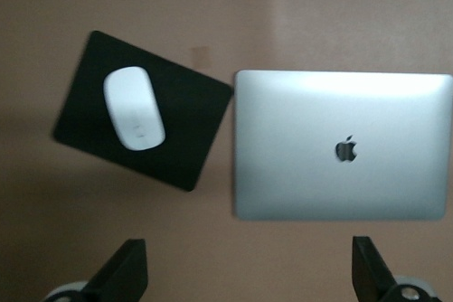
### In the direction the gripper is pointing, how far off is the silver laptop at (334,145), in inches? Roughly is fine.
about 13in

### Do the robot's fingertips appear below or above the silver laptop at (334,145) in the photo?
below

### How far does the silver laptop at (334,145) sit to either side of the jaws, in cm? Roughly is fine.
9cm right

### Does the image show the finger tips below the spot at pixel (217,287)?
no

